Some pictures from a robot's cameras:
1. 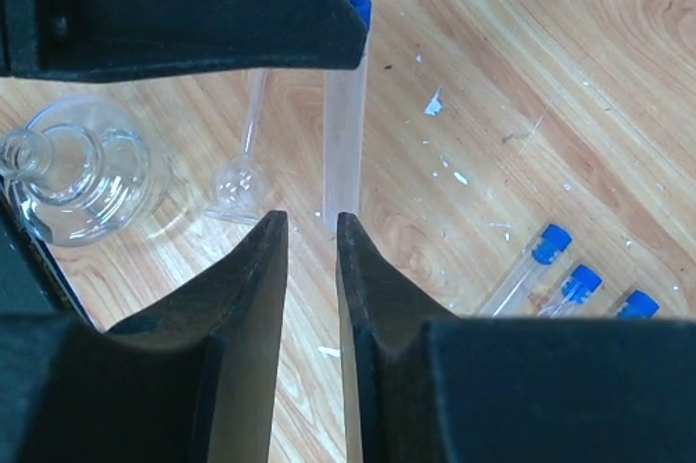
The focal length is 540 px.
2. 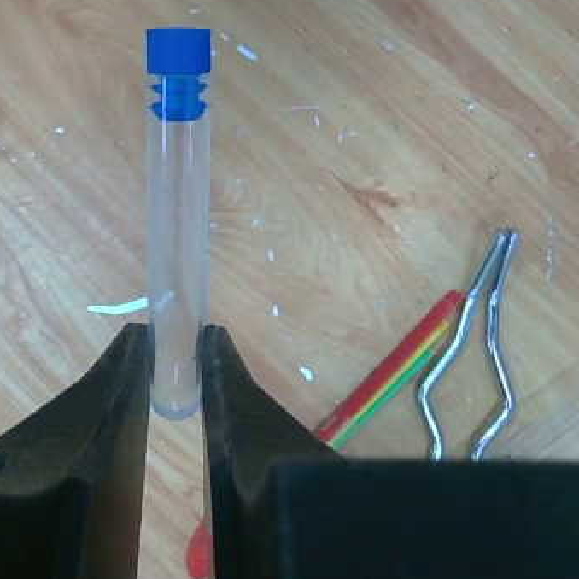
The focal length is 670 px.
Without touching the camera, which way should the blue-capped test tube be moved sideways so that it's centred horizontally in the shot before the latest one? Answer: left
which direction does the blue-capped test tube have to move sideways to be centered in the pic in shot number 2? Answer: right
